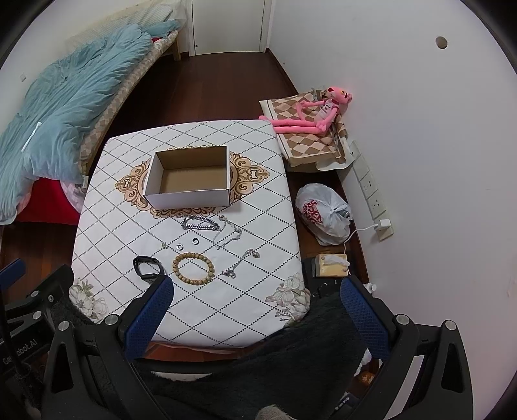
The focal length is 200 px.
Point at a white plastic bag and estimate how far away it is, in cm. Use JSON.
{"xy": [324, 213], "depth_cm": 76.1}
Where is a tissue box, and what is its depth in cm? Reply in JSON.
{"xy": [333, 265], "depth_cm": 77.0}
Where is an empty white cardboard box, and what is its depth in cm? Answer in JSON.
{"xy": [188, 181], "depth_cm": 46.2}
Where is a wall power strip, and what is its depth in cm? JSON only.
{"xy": [371, 193], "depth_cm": 71.9}
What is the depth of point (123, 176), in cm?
45.9
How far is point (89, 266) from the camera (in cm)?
35.0
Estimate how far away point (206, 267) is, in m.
0.387
